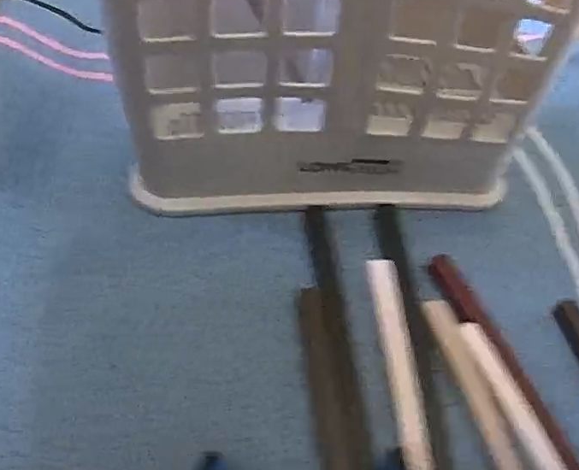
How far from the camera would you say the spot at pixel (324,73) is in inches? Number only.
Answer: 5.5
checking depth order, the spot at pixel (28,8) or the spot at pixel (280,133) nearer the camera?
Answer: spot at pixel (280,133)
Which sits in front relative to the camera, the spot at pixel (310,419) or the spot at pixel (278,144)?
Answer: spot at pixel (310,419)
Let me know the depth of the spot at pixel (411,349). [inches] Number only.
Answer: 5.7
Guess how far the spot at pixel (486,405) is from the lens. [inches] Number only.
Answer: 5.2
